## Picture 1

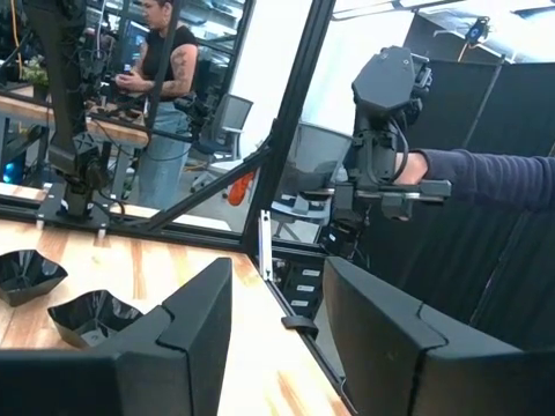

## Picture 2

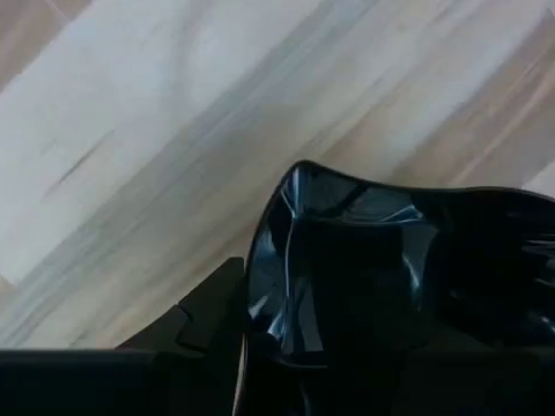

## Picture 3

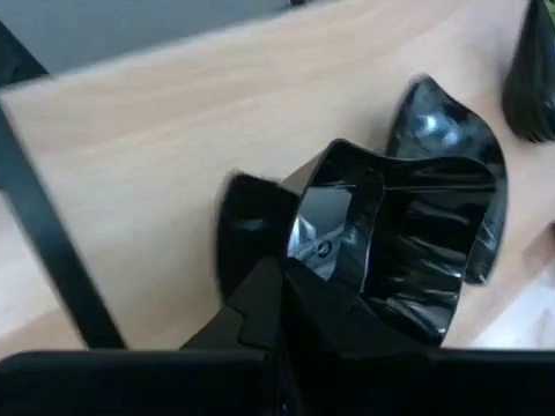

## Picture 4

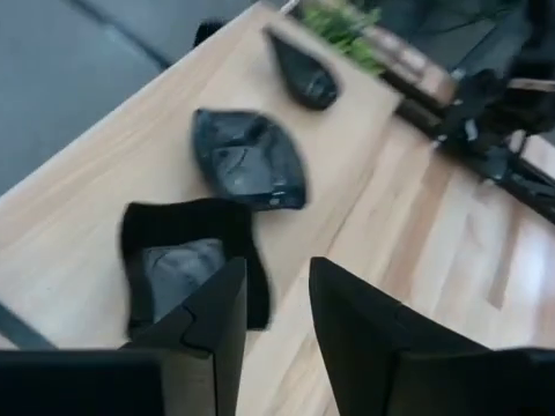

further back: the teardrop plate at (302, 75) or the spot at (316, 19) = spot at (316, 19)
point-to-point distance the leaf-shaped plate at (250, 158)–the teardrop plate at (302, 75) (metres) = 0.12
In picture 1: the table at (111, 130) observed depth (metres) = 1.85
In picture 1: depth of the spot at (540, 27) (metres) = 3.26
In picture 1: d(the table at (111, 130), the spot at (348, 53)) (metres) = 2.68
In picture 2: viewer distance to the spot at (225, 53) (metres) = 0.11
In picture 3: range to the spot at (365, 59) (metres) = 0.22
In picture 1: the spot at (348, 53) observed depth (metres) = 3.74
